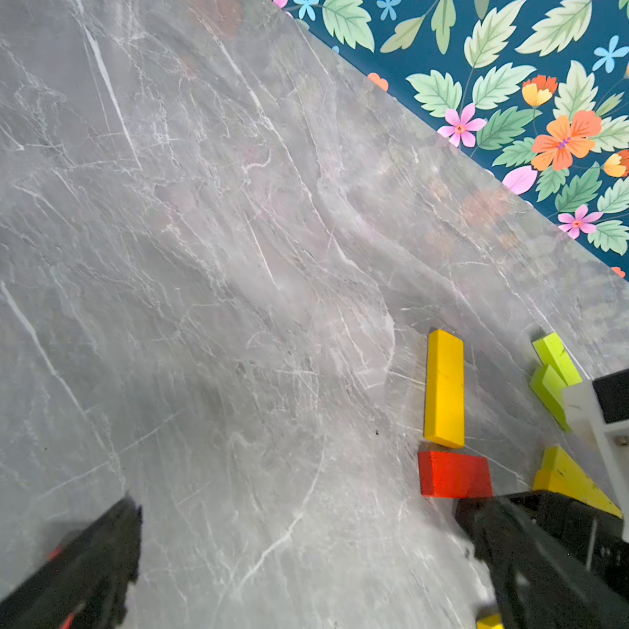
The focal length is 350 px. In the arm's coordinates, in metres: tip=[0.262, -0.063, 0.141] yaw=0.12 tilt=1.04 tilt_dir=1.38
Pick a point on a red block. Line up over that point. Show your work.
Red block: at (452, 475)
Spot straight below the gripper: (213, 518)
Offset right in the image ≈ 0.169 m
Offset up in the image ≈ 0.025 m
Image right, in the arm's axes = (cos(yaw), sin(yaw)) = (cos(0.12), sin(0.12)) = (0.993, 0.120)
Image up, in the arm's axes = (-sin(yaw), cos(yaw)) = (-0.120, 0.993)
Move = offset right × image right + offset up × image up = 0.169 × (0.993, 0.120) + 0.025 × (-0.120, 0.993) = (0.165, 0.045) m
Target = tip + move = (0.262, -0.063) + (0.165, 0.045) = (0.427, -0.018) m
Distance to move = √(0.165² + 0.045²) = 0.171 m
Lined up to begin with (within 0.02 m)? 0.171 ≥ 0.02, so no
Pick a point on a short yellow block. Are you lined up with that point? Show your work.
Short yellow block: at (546, 383)
Spot straight below the gripper: (213, 518)
Offset right in the image ≈ 0.310 m
Offset up in the image ≈ 0.110 m
Image right, in the arm's axes = (cos(yaw), sin(yaw)) = (cos(0.12), sin(0.12)) = (0.993, 0.120)
Image up, in the arm's axes = (-sin(yaw), cos(yaw)) = (-0.120, 0.993)
Move = offset right × image right + offset up × image up = 0.310 × (0.993, 0.120) + 0.110 × (-0.120, 0.993) = (0.295, 0.146) m
Target = tip + move = (0.262, -0.063) + (0.295, 0.146) = (0.557, 0.083) m
Distance to move = √(0.295² + 0.146²) = 0.329 m
Lined up (within 0.02 m)? 0.329 ≥ 0.02, so no
